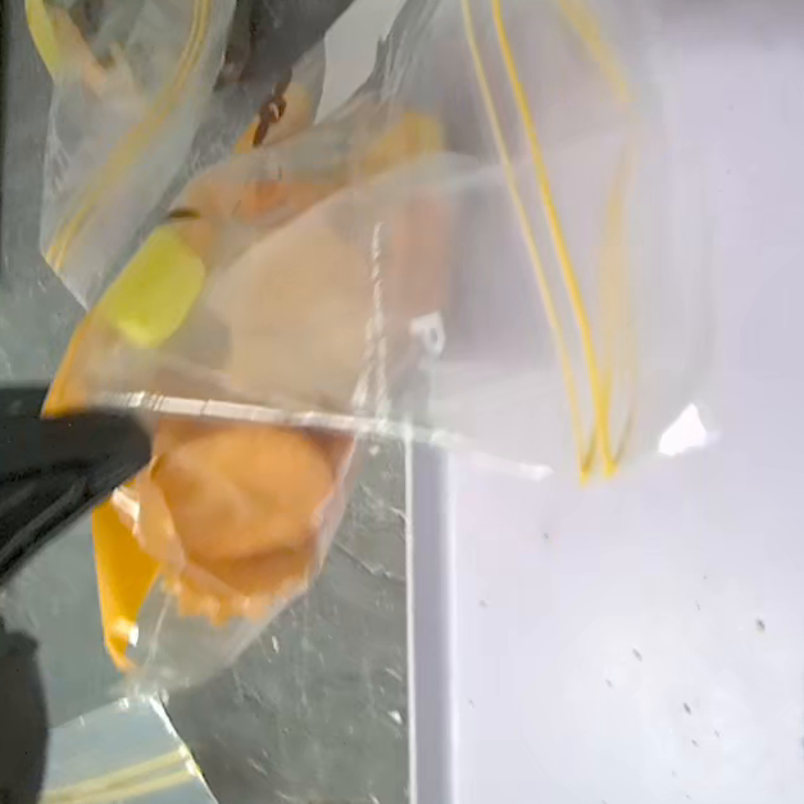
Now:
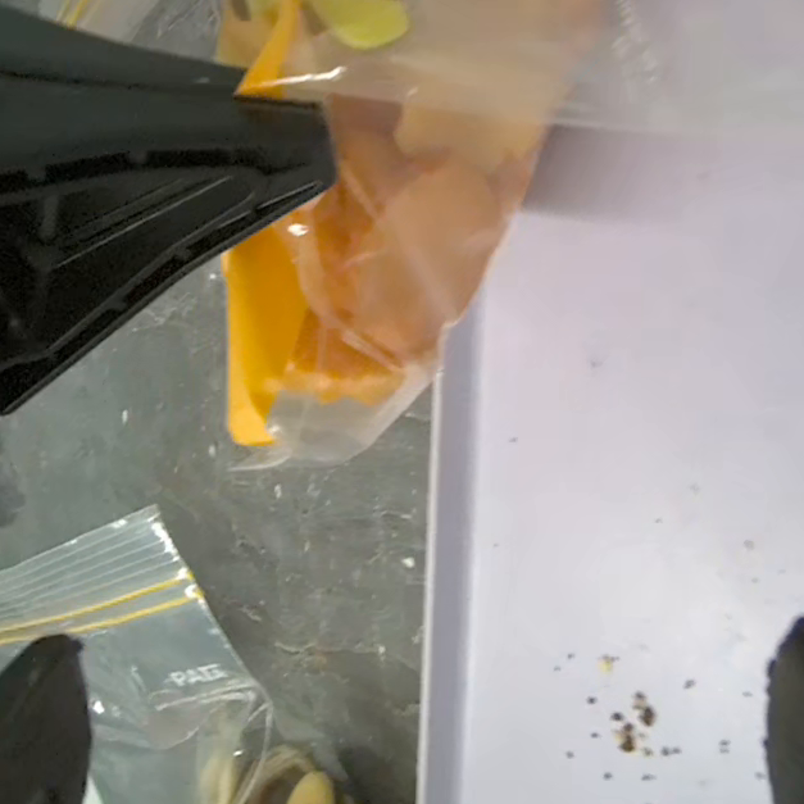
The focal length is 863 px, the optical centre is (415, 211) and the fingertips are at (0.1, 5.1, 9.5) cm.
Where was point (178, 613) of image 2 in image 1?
[179, 787]
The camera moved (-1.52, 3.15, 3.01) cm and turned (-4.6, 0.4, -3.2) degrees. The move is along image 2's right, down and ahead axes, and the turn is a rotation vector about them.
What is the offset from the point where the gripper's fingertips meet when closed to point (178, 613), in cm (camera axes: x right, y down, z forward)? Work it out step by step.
Same point in image 1: (179, 787)
Lens distortion: small, but non-square pixels can throw off triangulation
Depth by eye ≈ 24.5 cm
Right of the camera ≈ -6.7 cm
Down from the camera ≈ 10.7 cm
Offset = (right, down, depth) − fingertips = (-6.7, 10.7, 24.5) − (0.1, 5.1, 9.5) = (-6.8, 5.6, 15.0) cm
Between the fingers? no
